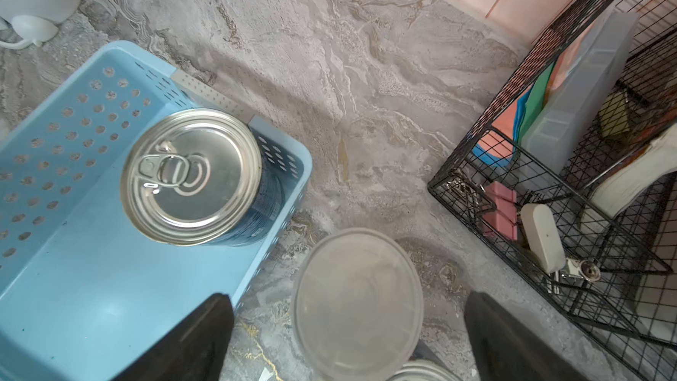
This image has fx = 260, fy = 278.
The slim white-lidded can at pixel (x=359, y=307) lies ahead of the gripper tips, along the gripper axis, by 2.1 cm.
